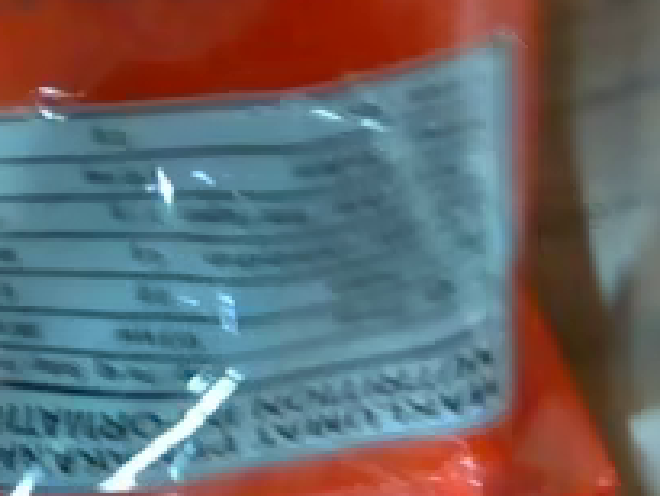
- point (281, 429) depth estimate: 85 mm
- point (98, 433) camera distance: 85 mm
- point-to-point distance point (98, 433)–point (552, 194): 43 mm
- dist point (281, 429) to point (362, 85): 29 mm
- estimated 3D distance, point (43, 40) to point (140, 352): 25 mm
- point (362, 85) distance to camera: 77 mm
